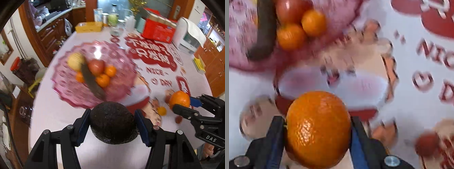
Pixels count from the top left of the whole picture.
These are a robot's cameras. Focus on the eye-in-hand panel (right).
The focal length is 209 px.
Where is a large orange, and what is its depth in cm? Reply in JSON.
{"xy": [317, 129], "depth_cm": 10.1}
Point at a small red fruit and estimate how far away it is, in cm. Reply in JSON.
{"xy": [426, 144], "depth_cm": 19.9}
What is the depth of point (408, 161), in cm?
21.6
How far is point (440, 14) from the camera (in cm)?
32.4
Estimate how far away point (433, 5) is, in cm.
33.9
